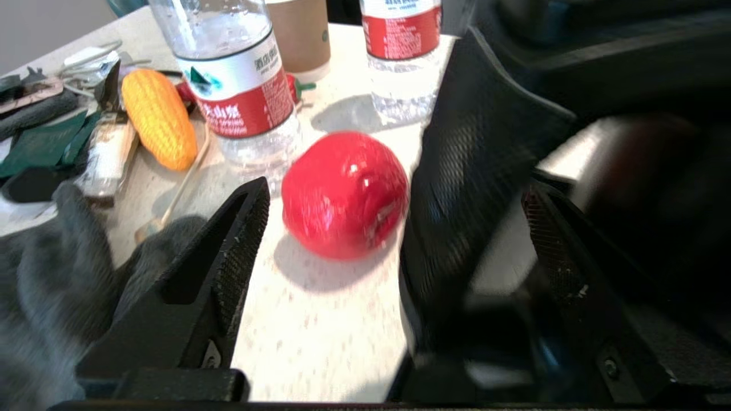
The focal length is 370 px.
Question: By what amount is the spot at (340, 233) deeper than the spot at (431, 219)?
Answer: Around 4 inches.

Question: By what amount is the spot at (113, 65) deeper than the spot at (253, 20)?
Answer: Around 7 inches.

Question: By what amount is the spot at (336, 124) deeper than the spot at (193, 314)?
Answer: Around 11 inches.

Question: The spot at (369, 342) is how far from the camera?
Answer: Around 8 inches.

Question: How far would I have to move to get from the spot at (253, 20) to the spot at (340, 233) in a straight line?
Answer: Around 5 inches.

